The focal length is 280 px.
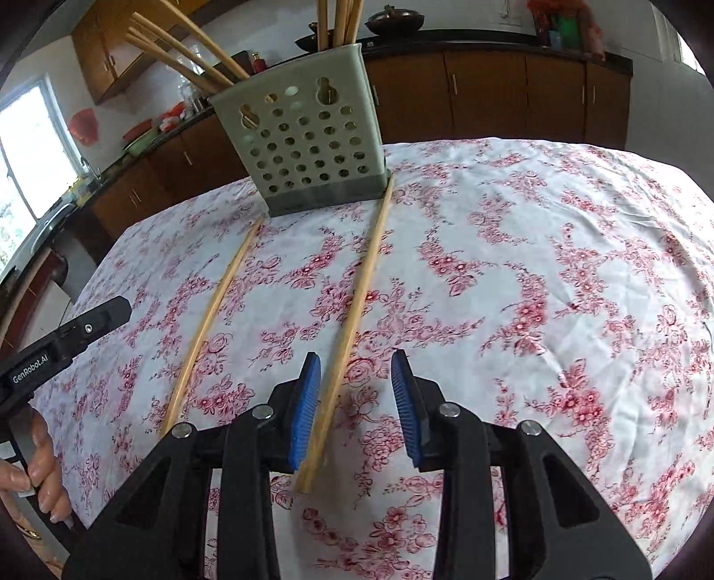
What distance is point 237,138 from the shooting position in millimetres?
202

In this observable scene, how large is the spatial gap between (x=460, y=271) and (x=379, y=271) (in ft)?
0.18

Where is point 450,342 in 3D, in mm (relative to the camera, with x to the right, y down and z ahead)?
(49, 28, 138)

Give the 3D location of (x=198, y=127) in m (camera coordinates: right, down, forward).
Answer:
(-0.914, -0.941, 1.195)

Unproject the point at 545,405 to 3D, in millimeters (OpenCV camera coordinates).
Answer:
(91, 55, 101)

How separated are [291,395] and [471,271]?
0.434ft

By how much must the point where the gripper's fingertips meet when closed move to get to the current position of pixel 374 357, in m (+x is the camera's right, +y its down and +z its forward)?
(0.008, 0.000, 0.015)

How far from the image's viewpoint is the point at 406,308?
0.524 ft

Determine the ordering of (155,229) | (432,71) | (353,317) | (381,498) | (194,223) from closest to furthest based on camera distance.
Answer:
(381,498), (353,317), (194,223), (155,229), (432,71)

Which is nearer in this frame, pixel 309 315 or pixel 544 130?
pixel 309 315

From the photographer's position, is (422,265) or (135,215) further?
(135,215)

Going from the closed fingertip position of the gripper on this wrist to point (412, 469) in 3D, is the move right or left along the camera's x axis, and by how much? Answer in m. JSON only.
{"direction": "right", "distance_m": 0.024}

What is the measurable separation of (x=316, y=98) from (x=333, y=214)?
10.7 centimetres

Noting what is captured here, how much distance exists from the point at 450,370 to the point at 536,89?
149.5 cm

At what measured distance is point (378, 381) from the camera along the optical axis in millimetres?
134

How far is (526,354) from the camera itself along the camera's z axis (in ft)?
0.40

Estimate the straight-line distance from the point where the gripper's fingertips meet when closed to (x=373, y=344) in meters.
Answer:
0.02

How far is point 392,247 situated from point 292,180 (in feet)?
0.39

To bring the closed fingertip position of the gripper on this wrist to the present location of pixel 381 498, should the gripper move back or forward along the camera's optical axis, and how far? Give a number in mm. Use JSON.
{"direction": "back", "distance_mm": 34}

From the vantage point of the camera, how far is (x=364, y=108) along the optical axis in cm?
18.1

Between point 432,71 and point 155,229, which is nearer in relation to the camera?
point 155,229

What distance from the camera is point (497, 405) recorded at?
0.11 metres

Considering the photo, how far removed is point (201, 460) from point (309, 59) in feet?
0.76

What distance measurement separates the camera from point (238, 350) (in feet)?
0.55

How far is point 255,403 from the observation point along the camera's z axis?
140 millimetres

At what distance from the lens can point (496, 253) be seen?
17.0 centimetres

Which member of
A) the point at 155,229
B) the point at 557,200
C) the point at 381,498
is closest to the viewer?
the point at 381,498
